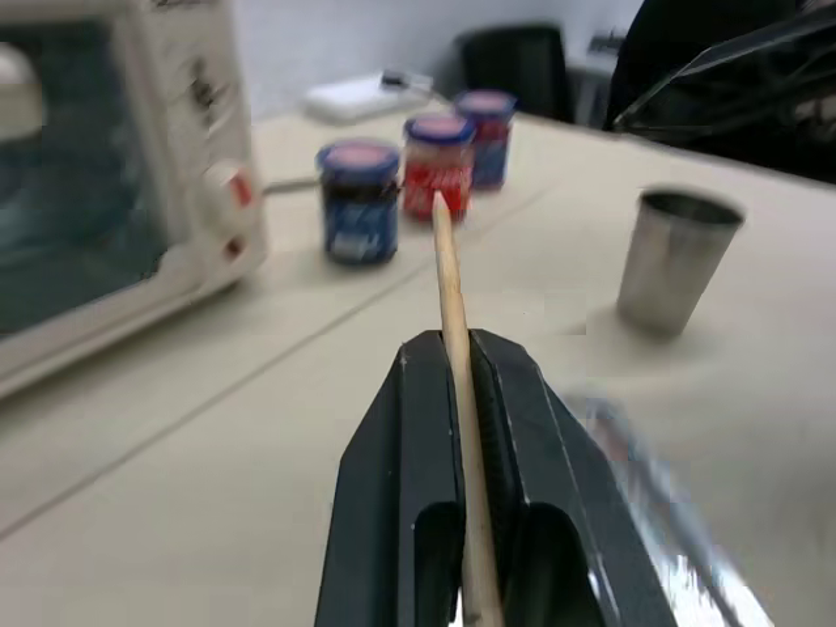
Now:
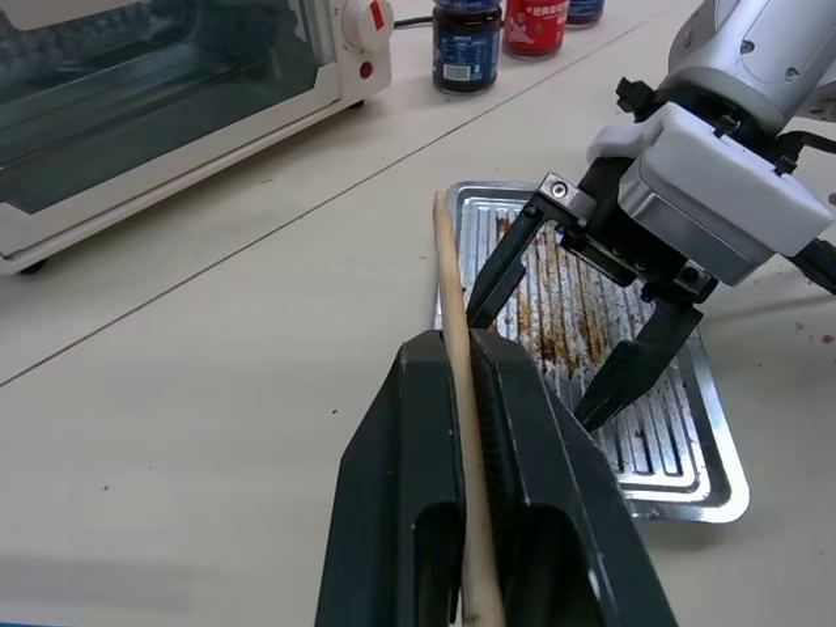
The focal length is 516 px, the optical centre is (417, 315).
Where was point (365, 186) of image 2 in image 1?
[224, 404]
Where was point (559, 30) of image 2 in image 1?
[462, 199]
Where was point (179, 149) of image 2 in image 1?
out of view
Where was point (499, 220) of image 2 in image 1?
hidden
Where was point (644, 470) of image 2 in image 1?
out of view
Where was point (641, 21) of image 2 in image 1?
[542, 188]
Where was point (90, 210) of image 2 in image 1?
out of view
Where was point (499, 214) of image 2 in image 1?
hidden
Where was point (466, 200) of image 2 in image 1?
hidden
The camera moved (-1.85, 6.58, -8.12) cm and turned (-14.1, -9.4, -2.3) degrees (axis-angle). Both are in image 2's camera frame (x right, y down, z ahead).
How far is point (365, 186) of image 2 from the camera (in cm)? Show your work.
Match in image 1: (224, 404)
Lens distortion: small
With the camera's turn undone = (224, 404) rotated by (14.1, 9.4, 2.3) degrees = (317, 269)
Shift in y = 269 - 186 = 83 px
Pixels from centre = 269 - 315 = -46 px
Depth = (focal length × move down - pixels from centre × move ahead) / shift = (516 × 6.58 - (-46) × (-8.12)) / 83 = (3395.28 - 373.52) / 83 = 3021.76 / 83 = 36.4 cm
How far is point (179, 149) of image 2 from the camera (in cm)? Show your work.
Match in image 1: out of view, so can't triangulate
Depth ≈ 32.6 cm
